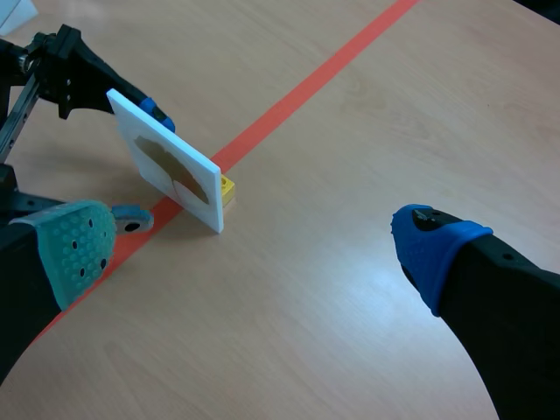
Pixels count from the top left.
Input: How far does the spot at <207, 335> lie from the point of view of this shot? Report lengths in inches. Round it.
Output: 10 inches
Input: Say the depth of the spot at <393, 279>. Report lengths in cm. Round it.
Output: 29 centimeters
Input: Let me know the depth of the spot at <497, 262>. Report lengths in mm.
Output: 73 millimeters
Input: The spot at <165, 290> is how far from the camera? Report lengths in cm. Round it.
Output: 27 centimeters
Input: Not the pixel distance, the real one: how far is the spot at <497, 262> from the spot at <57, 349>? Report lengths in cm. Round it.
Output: 29 centimeters
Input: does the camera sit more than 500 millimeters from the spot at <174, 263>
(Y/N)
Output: N
